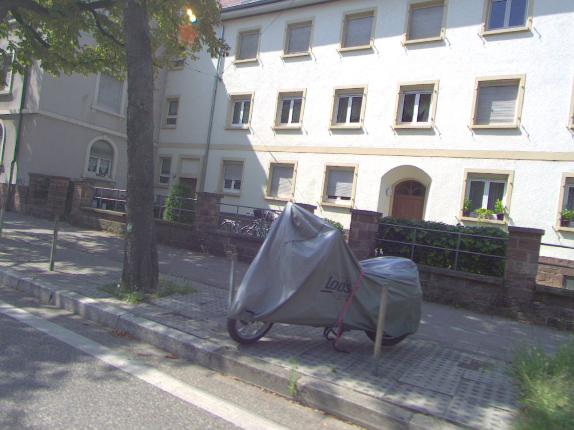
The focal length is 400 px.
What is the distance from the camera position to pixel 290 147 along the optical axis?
16.9 meters

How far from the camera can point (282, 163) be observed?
17.2 m

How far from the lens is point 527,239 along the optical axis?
7.01 m

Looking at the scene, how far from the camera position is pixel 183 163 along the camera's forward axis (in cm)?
2021

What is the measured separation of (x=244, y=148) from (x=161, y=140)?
18.4 feet

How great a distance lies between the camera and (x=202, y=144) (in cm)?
1959

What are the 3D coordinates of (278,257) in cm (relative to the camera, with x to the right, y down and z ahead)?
(-9, 43, 423)

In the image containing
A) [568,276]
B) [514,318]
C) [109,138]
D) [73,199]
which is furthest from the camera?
[109,138]

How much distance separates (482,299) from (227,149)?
1383 cm

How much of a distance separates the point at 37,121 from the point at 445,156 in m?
15.7

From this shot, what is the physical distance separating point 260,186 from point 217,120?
4.11 m

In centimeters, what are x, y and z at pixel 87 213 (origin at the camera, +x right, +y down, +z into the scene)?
(-688, -5, 1391)

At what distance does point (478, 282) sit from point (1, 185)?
18807mm

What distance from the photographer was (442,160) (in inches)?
535

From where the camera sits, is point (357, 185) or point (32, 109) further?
point (32, 109)

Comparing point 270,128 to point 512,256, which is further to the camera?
point 270,128

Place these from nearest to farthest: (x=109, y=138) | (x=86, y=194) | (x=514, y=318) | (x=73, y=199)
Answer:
(x=514, y=318)
(x=86, y=194)
(x=73, y=199)
(x=109, y=138)

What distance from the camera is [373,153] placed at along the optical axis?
14.9 m

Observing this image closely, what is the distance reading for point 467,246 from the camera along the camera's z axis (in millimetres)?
8017

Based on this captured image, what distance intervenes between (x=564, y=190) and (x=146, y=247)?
469 inches

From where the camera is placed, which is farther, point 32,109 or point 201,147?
point 201,147

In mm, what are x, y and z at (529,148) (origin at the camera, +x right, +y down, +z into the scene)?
(7551, -1997, 12241)

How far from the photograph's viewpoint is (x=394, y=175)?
1473 centimetres
